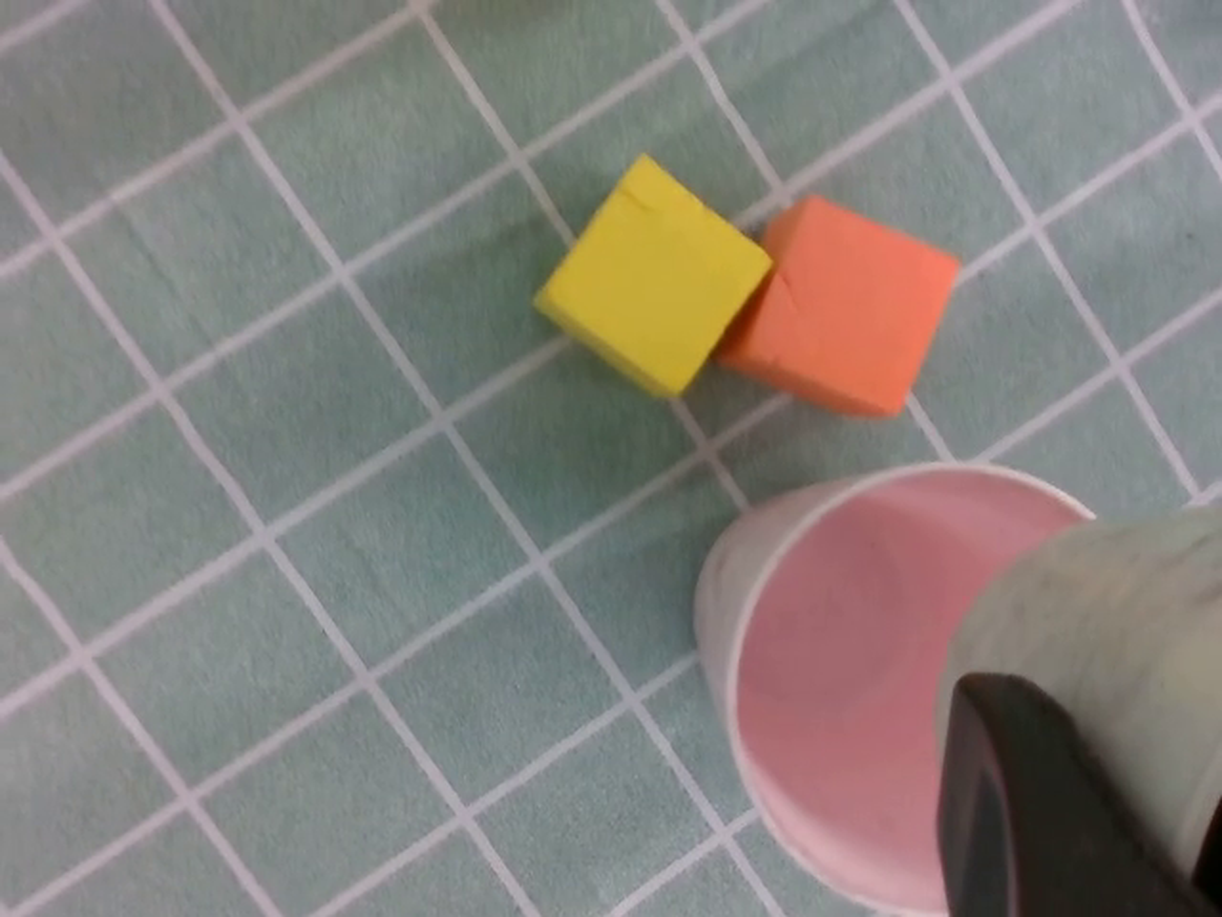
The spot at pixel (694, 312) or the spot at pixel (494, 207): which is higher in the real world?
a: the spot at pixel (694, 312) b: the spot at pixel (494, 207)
a
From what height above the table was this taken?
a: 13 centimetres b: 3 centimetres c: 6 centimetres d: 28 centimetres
d
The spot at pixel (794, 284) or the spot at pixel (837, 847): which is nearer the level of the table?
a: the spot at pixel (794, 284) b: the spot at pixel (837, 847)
a
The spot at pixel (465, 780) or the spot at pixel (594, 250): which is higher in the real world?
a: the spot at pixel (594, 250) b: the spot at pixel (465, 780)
a
